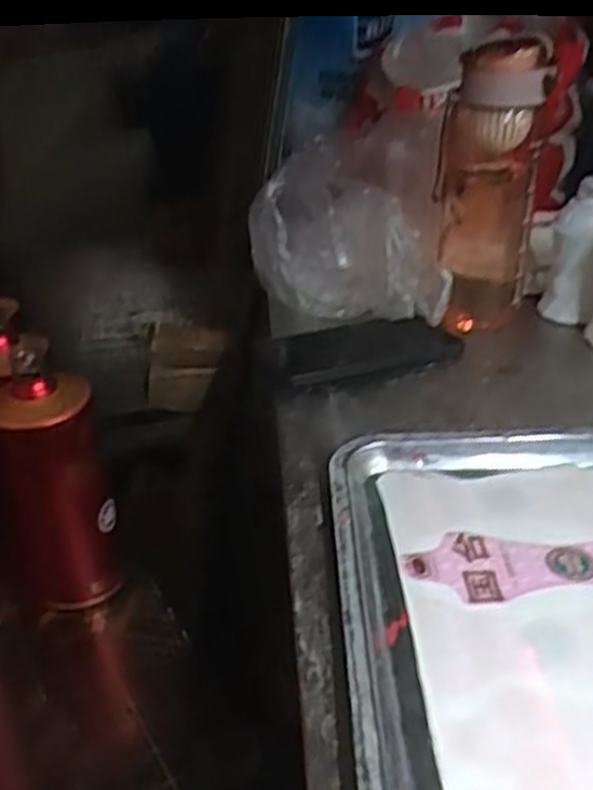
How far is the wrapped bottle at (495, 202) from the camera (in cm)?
69.9
